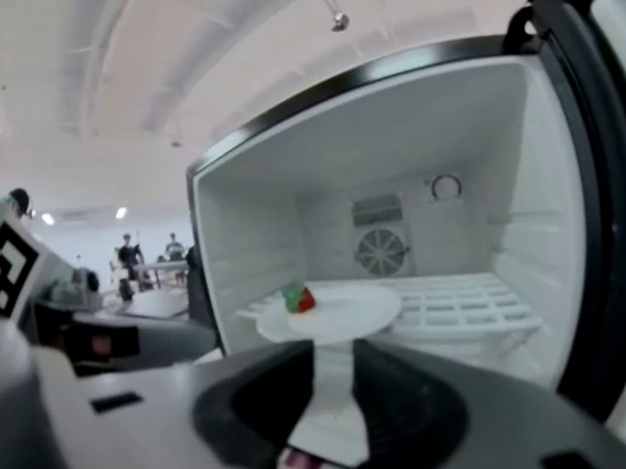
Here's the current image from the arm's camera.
- Judging by the image, how wide do you think the round fan grille is (inches)? Just the number.
= 3.3
- Which has more distance from the camera: the plate or the round fan grille?
= round fan grille
- I'm wondering how far the round fan grille seen at (381,252) is from the plate seen at (347,312). I need it in inches. Just the number.
= 6.5
